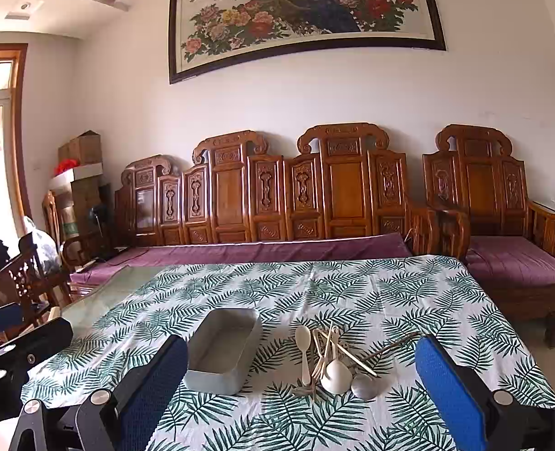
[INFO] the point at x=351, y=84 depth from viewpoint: 1451 millimeters
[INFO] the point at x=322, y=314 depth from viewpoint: 623 millimeters
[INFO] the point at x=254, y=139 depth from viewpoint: 1641 millimeters
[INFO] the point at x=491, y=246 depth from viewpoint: 1074 millimeters
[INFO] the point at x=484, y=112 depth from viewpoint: 1246 millimeters
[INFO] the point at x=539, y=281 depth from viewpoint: 740 millimeters
